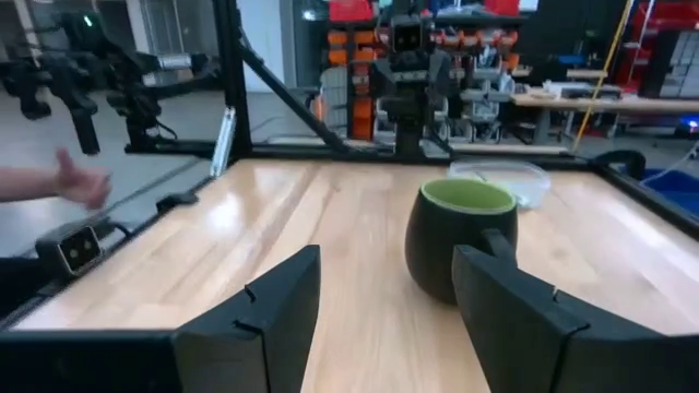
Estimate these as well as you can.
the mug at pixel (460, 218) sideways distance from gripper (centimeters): 7.8 to the right
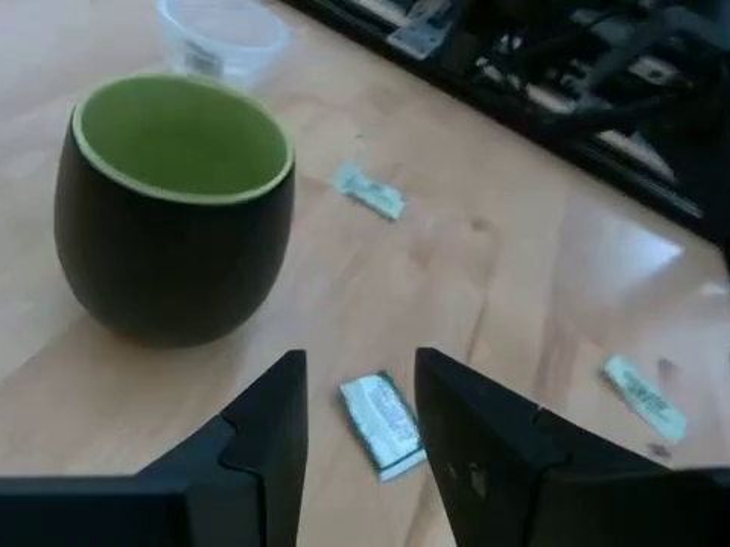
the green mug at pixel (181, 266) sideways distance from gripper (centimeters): 6.0 to the left
